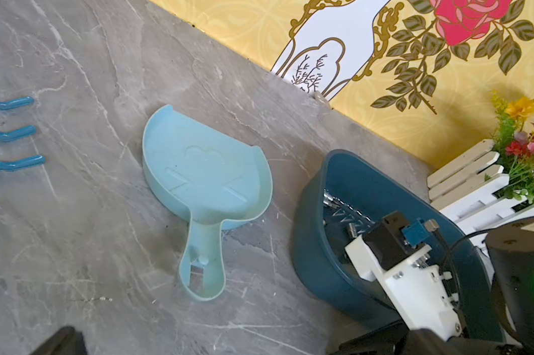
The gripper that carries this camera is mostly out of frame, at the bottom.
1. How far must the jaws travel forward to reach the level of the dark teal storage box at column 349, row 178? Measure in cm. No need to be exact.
31 centimeters
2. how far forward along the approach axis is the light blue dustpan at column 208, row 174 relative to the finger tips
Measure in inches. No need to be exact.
10 inches
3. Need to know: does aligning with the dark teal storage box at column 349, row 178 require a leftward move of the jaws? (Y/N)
N
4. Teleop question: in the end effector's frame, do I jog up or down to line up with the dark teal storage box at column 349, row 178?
down
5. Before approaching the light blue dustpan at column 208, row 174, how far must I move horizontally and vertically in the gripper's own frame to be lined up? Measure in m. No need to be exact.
left by 0.03 meters, down by 0.09 meters
